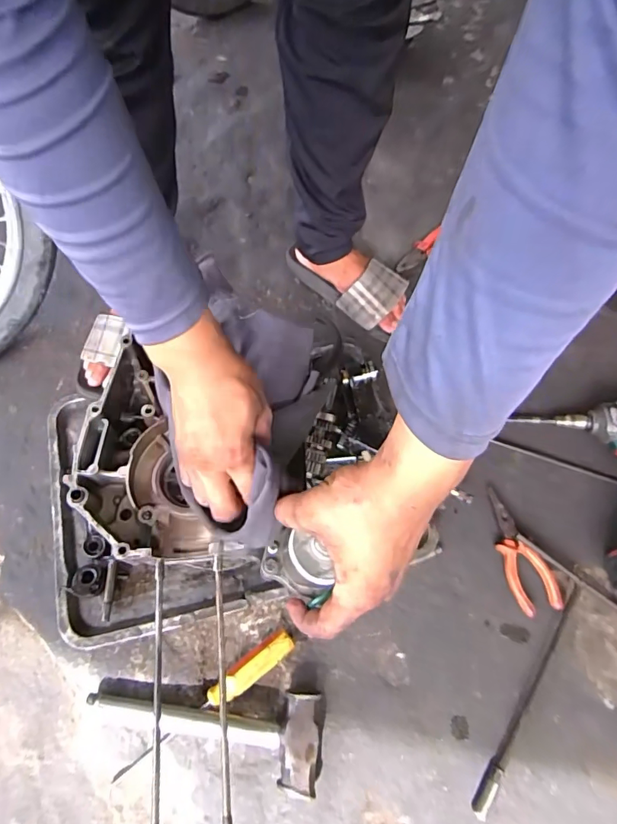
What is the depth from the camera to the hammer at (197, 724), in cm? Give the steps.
Edges: (86, 702), (321, 725)
True size parallel to the image plane ≈ 26.6 cm
Size in pixels = √((321 - 86)² + (725 - 702)²) = 236 px
Focal length ≈ 460 px
Depth = focal length × true size / size in pixels = 460 × 26.6 / 236 = 51.8 cm
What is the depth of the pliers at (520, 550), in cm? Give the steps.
Edges: (489, 486), (550, 607)
True size parallel to the image plane ≈ 17.9 cm
Size in pixels = √((550 - 489)² + (607 - 486)²) = 136 px
Depth = focal length × true size / size in pixels = 460 × 17.9 / 136 = 60.5 cm
